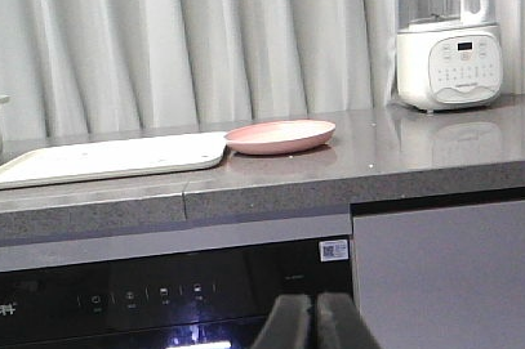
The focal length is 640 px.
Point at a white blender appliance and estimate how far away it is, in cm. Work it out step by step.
Pixel: (450, 70)
Edges: (399, 20), (494, 13)
Span in the image = √((494 − 399)² + (20 − 13)²) = 95 px
Actual span ≈ 20.0 cm
Distance from the camera = focal length × actual span ÷ span in the image = 640 × 20.0 ÷ 95 = 134.7 cm
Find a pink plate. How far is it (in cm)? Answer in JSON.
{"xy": [321, 130], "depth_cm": 114.6}
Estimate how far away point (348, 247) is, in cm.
91.3
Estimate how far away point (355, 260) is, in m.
0.92
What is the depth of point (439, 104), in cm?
129.9
